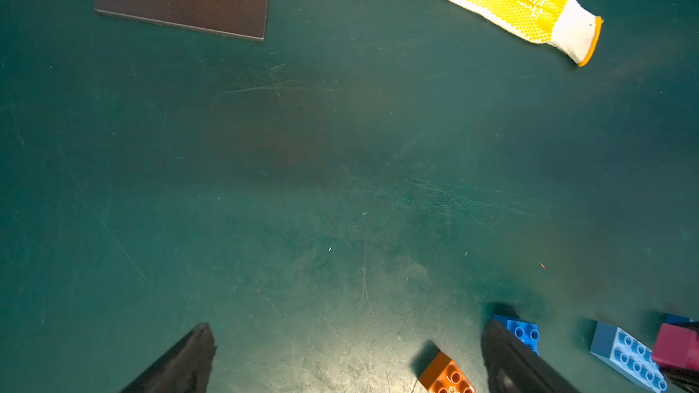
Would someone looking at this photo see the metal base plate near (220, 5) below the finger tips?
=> No.
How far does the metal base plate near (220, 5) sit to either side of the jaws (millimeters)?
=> Best guess: 124 millimeters left.
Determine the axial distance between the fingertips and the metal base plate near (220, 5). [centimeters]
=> About 23.8 centimeters along the axis.
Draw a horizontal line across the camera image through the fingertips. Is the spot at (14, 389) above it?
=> No.
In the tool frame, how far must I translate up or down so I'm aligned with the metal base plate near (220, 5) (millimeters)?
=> Move 102 millimeters up.
